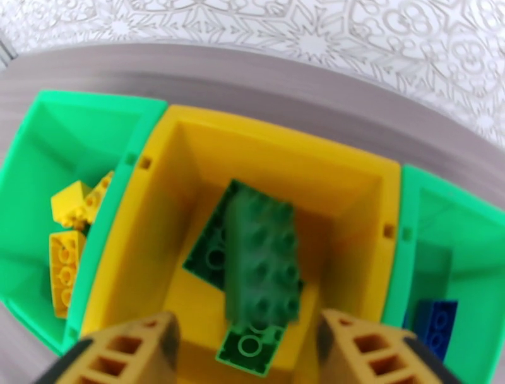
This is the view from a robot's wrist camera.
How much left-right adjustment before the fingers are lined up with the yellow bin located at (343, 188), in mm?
46mm to the right.
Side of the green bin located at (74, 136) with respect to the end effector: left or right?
Left.
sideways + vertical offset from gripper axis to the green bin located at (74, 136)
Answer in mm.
140mm to the left, 48mm up.
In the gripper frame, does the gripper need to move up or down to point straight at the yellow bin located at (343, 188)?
Up.
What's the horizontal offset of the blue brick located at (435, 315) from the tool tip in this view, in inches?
5.2in to the right.
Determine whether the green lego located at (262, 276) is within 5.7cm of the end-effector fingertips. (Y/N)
Y.
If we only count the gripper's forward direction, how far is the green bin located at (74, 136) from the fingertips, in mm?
About 112mm.
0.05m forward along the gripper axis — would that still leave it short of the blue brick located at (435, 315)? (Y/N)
N.
